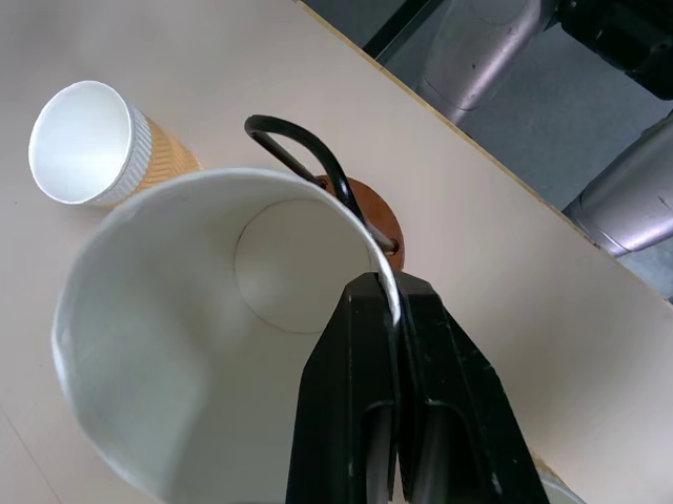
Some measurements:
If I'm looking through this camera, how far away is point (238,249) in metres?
0.150
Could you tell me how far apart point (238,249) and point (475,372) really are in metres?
0.105
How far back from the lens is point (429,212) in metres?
0.275
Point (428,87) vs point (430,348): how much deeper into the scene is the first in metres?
0.500
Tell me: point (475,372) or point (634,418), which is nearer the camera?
point (475,372)
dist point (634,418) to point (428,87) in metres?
0.463
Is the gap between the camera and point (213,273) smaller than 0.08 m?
no
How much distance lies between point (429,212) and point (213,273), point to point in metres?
0.171
